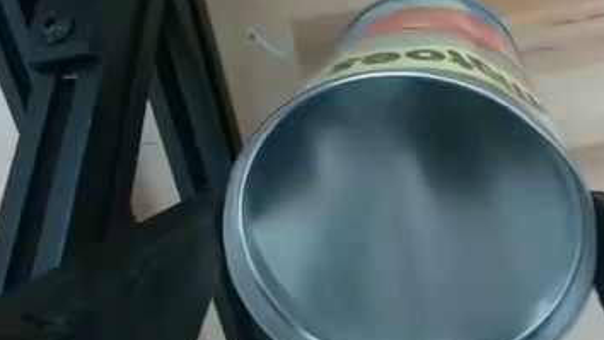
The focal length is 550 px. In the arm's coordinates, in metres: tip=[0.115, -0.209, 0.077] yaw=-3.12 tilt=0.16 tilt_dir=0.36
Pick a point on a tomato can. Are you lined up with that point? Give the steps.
Tomato can: at (408, 240)
Going straight down, the gripper lands at: (405, 203)
Offset right in the picture ≈ 0.001 m
Offset up in the picture ≈ -0.008 m
Picture right, in the arm's axes = (cos(yaw), sin(yaw)) = (cos(-3.12), sin(-3.12)) = (-1.000, -0.022)
Picture up, in the arm's axes = (-sin(yaw), cos(yaw)) = (0.022, -1.000)
Move = offset right × picture right + offset up × picture up = 0.001 × (-1.000, -0.022) + (-0.008) × (0.022, -1.000) = (-0.001, 0.008) m
Goal = tip + move = (0.115, -0.209) + (-0.001, 0.008) = (0.114, -0.201) m
Length of the move = √((-0.001)² + 0.008²) = 0.008 m
Lined up (within 0.02 m)? 0.008 < 0.02, so yes
